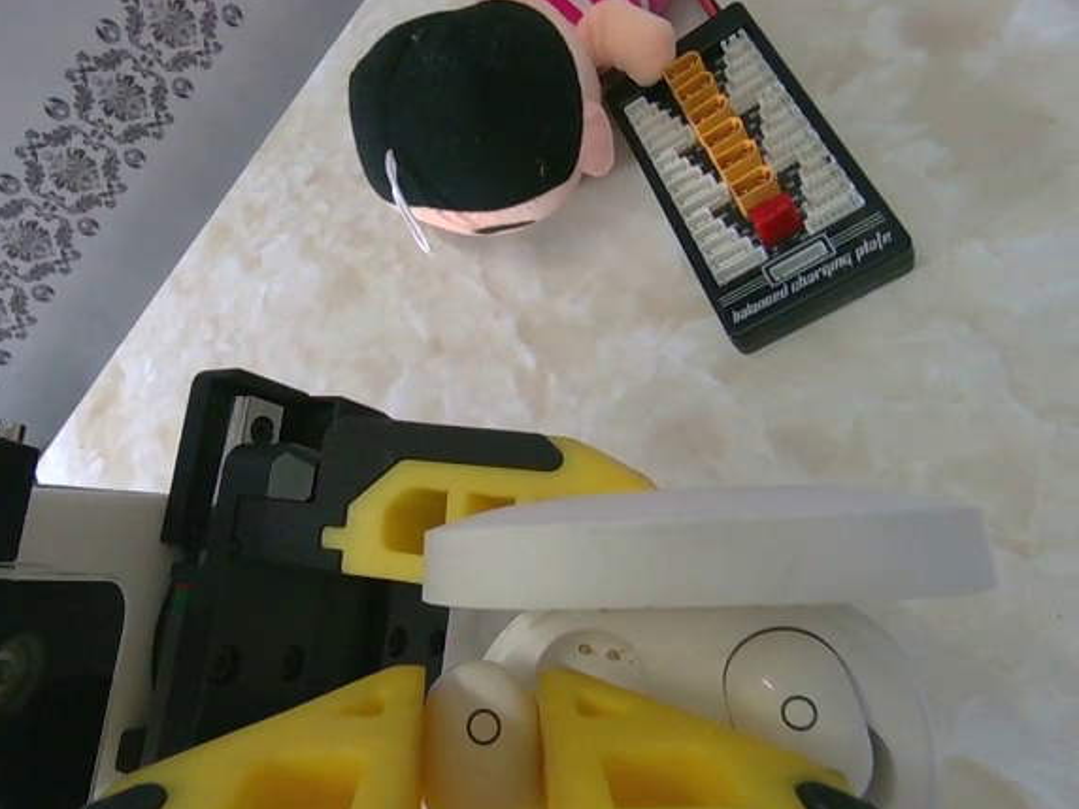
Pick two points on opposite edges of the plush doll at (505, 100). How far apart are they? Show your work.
Physical span ≈ 15.8 cm
Opposite edges: (370, 183), (669, 0)
Apparent span = √((669 − 370)² + (183 − 0)²) = 351 px
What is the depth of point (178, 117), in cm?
52.1
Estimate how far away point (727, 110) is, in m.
0.294
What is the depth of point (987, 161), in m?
0.261
